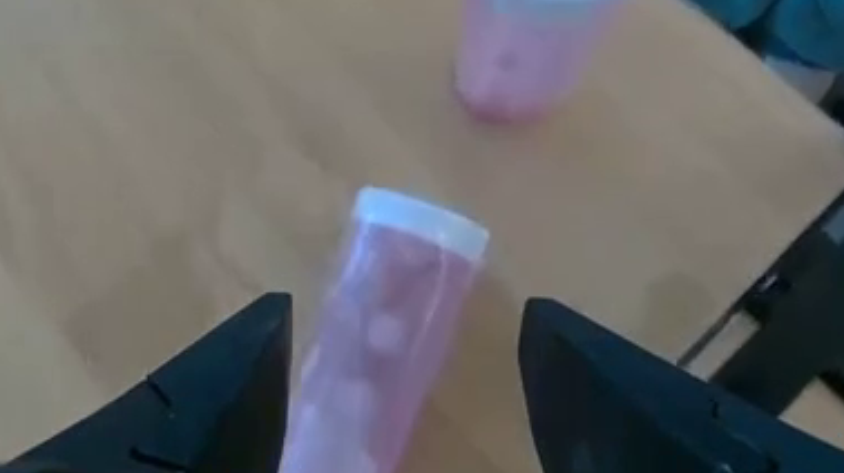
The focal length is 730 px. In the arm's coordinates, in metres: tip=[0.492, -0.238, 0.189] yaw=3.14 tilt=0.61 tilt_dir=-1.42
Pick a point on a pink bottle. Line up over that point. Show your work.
Pink bottle: at (380, 355)
Where the gripper would land: (414, 344)
Gap right in the image ~ -0.007 m
Gap up in the image ~ -0.002 m
Image right, in the arm's axes = (cos(yaw), sin(yaw)) = (cos(3.14), sin(3.14)) = (-1.000, 0.002)
Image up, in the arm's axes = (-sin(yaw), cos(yaw)) = (-0.002, -1.000)
Move = gap right * image right + gap up * image up = -0.007 * (-1.000, 0.002) + (-0.002) * (-0.002, -1.000) = (0.007, 0.002) m
Goal = tip + move = (0.492, -0.238) + (0.007, 0.002) = (0.499, -0.236) m
Distance to move = sqrt(0.007**2 + 0.002**2) = 0.007 m
Lined up before the move (within 0.02 m)? 0.007 < 0.02, so yes
